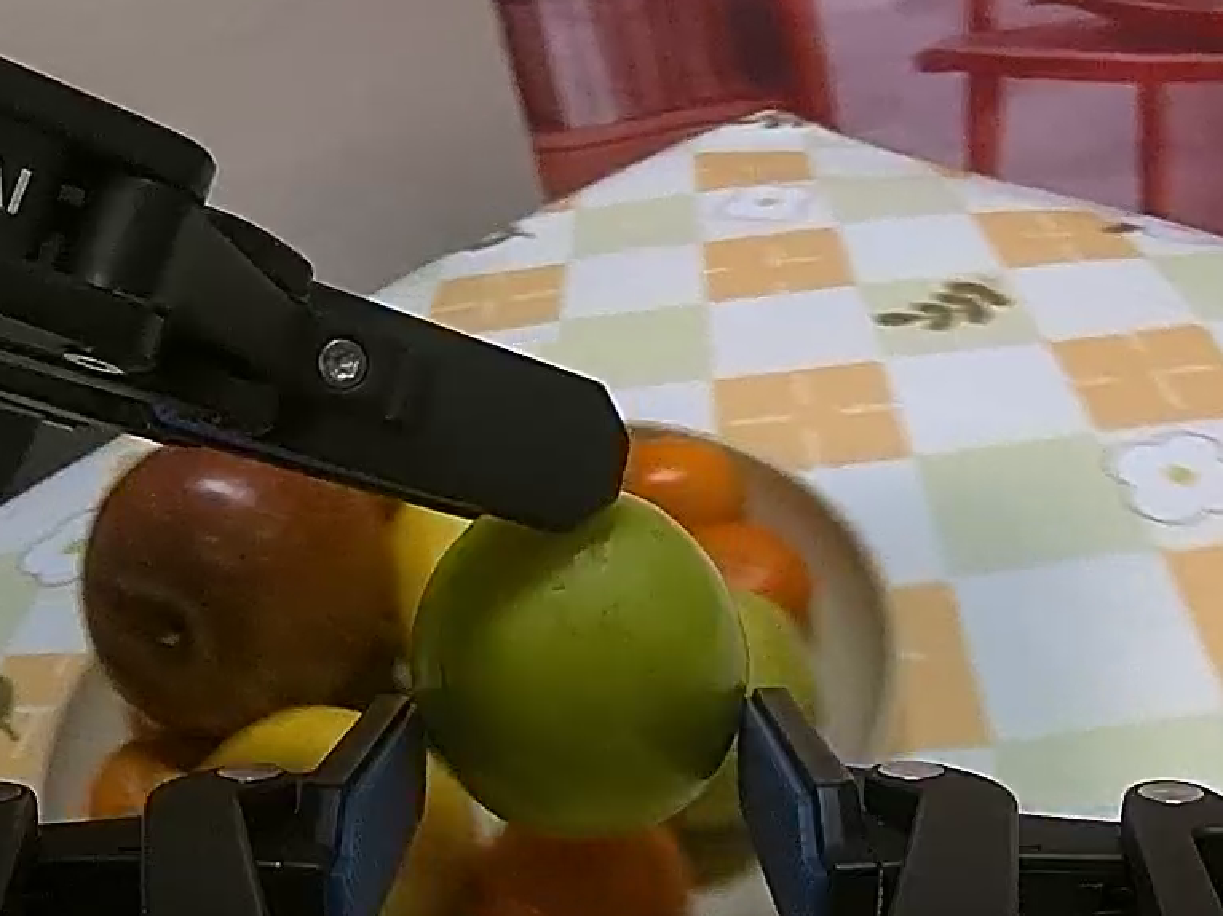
For the red apple at (240, 586) to get to the green apple at (577, 664), it must be dragged across the image to the right.
Pushing the red apple at (240, 586) to the green apple at (577, 664) moves it, in depth from the camera, closer
